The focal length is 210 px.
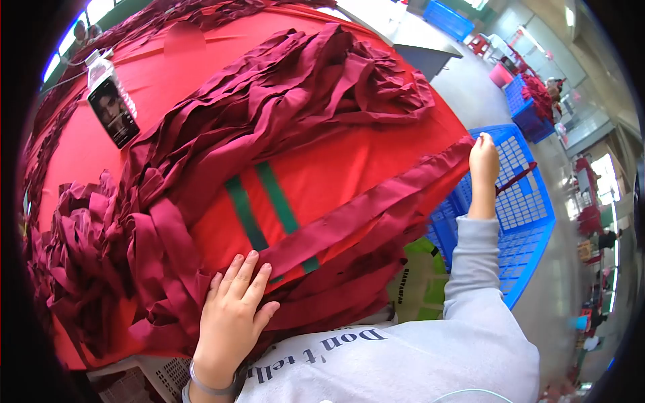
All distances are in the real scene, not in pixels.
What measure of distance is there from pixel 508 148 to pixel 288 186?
1581mm

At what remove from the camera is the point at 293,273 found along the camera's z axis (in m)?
0.263

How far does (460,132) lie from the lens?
1.421ft

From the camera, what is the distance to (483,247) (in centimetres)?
28.8

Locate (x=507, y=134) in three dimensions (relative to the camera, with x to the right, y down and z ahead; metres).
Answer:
(1.221, -0.508, 1.017)

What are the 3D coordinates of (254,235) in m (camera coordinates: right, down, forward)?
(-0.111, 0.041, 0.268)

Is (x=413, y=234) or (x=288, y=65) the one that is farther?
(x=413, y=234)

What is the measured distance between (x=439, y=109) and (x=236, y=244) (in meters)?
0.521

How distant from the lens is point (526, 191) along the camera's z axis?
102.4 centimetres

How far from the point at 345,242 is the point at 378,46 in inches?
22.97

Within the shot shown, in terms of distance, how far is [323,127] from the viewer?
33.8 cm

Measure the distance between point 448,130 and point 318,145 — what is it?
1.055 ft

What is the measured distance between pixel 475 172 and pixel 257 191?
36.9 centimetres

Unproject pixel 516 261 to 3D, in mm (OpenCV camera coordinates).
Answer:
(1035, 317, 810)

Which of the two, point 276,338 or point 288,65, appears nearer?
point 276,338

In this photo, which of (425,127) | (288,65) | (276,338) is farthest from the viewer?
(425,127)

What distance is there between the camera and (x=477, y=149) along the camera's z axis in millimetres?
315

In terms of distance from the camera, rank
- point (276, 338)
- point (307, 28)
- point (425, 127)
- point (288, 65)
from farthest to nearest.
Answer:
1. point (307, 28)
2. point (425, 127)
3. point (288, 65)
4. point (276, 338)

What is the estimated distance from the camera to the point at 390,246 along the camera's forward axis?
0.406 m

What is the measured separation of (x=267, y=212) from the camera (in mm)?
280

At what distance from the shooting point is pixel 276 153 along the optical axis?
30.6cm

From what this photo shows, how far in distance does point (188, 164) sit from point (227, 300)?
18.9cm

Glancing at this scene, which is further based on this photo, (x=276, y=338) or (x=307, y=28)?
(x=307, y=28)
